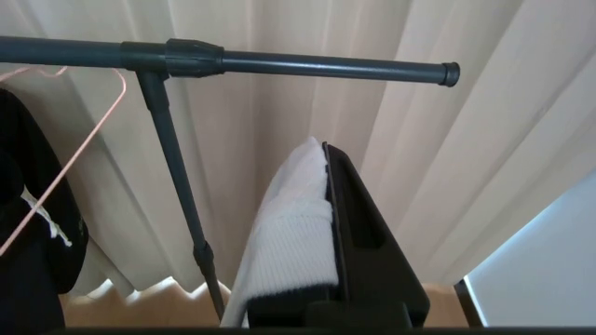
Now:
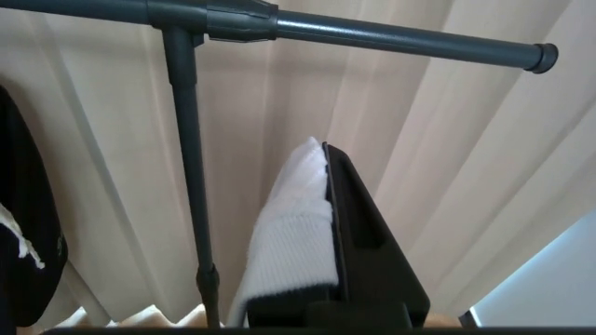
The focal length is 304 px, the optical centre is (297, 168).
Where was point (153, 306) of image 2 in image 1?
[170, 277]
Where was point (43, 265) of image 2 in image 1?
[70, 243]
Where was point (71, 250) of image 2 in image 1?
[91, 231]
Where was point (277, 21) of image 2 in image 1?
[221, 62]
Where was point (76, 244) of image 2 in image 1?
[98, 225]
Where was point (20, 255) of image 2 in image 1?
[52, 236]
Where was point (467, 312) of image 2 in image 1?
[461, 280]
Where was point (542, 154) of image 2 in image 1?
[517, 136]
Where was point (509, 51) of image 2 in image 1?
[420, 71]
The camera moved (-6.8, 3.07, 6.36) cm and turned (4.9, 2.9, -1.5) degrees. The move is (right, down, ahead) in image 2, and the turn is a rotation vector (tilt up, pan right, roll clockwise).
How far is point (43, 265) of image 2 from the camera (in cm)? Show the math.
Same point in image 1: (70, 243)
Lens distortion: too large to triangulate
Depth ~ 55.6 cm
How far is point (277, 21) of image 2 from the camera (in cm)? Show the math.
Same point in image 1: (221, 62)
Lens distortion: small
Without the rotation = (221, 62) rotated by (-4.9, -2.9, 1.5) degrees = (209, 87)
Disparity in x = 209 - 277 = -68 px
Pixels from centre = 209 - 297 = -88 px
Depth = (focal length * move right - pixels from centre * move ahead) / disparity = (304 * (-6.8) - (-88) * 6.36) / (-68) = (-2067.2 - (-559.68)) / (-68) = -1507.52 / (-68) = 22.2 cm
